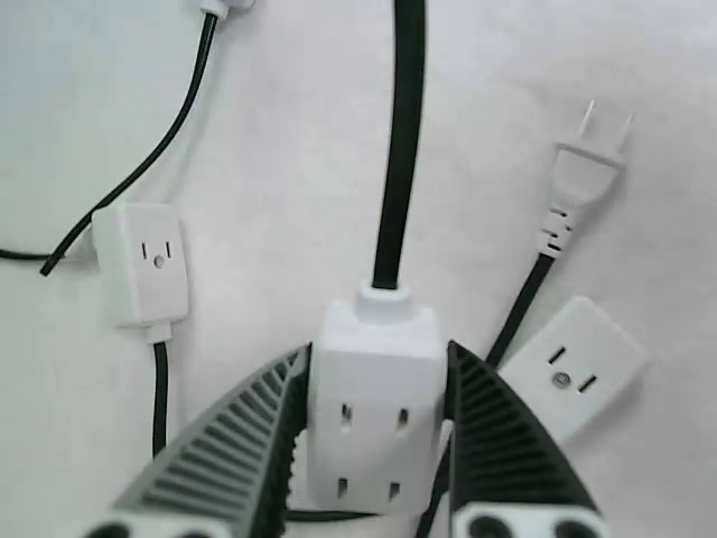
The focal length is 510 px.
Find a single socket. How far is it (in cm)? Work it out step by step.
Pixel: (147, 266)
Edges: (133, 203), (150, 328)
Size in pixels = sqrt((150 - 133)**2 + (328 - 203)**2) = 126 px
True size ~ 4.5 cm
Depth = focal length * true size / size in pixels = 510 * 4.5 / 126 = 18.2 cm
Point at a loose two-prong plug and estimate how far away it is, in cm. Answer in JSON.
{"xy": [586, 170], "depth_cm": 15.8}
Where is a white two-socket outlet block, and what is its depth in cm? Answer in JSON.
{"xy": [375, 419], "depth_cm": 11.0}
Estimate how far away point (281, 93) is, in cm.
18.0
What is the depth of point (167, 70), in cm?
18.7
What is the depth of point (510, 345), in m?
0.167
